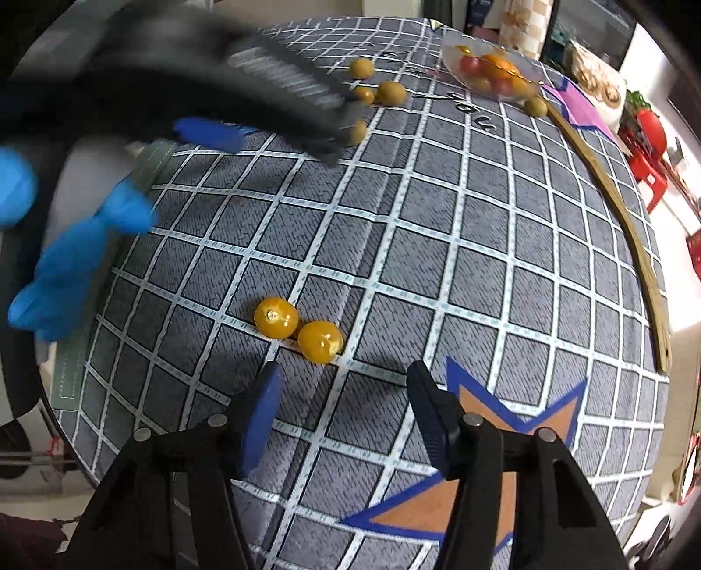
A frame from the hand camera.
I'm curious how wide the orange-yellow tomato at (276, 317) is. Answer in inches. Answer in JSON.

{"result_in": 0.8}

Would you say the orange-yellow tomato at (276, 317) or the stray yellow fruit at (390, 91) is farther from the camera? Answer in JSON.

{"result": "stray yellow fruit"}

